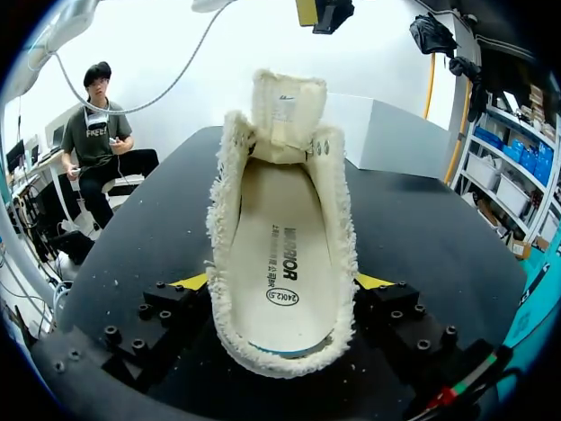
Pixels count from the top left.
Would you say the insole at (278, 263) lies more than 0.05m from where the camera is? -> yes
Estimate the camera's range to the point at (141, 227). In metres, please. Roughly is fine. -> 0.16m
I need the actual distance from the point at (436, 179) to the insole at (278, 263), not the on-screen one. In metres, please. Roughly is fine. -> 0.52m
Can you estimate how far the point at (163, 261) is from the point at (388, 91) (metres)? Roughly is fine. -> 1.56m
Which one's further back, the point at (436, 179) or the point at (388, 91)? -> the point at (388, 91)
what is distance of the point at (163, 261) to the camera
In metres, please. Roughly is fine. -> 0.13m
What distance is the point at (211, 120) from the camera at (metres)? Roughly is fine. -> 1.21m
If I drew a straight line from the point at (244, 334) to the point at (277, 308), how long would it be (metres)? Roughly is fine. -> 0.02m
